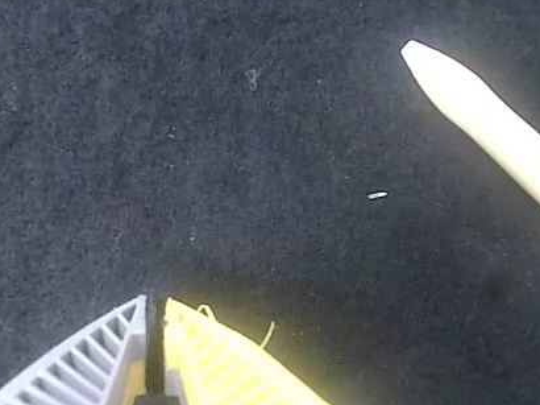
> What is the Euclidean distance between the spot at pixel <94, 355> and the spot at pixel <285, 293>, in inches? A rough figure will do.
2 in
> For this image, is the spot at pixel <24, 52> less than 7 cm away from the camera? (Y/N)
N
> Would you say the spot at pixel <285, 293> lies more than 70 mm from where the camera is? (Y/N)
Y
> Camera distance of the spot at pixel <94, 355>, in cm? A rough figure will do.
11 cm
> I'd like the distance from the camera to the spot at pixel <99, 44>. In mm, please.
148 mm
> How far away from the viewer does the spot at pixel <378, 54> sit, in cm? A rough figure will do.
15 cm
